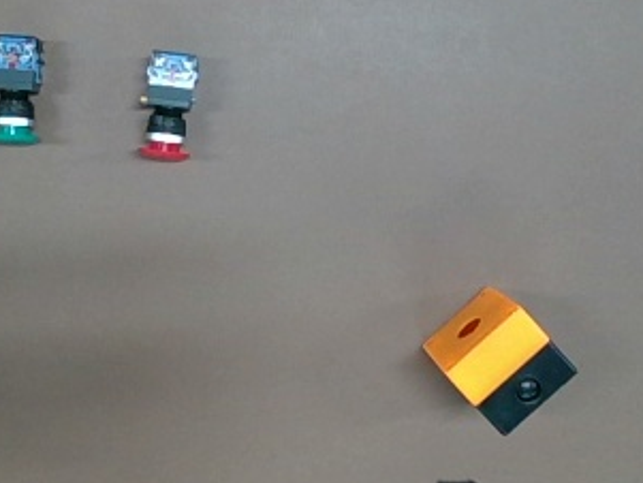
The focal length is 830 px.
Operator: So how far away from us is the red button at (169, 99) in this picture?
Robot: About 60 centimetres.
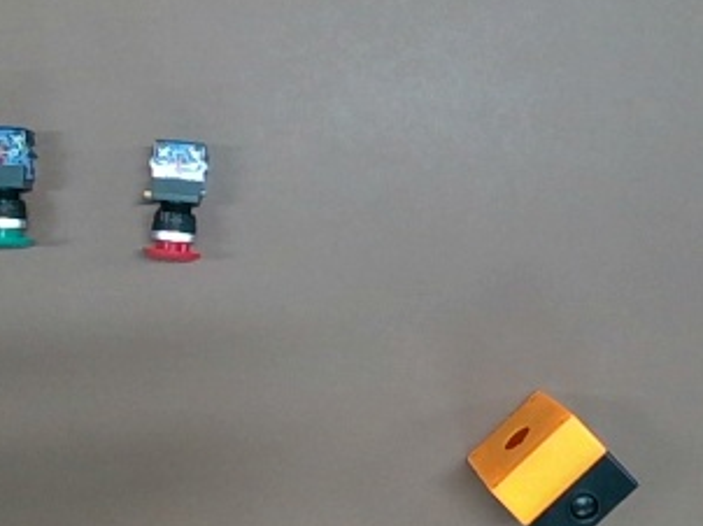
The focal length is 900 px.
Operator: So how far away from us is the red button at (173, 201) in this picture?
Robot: About 60 centimetres.
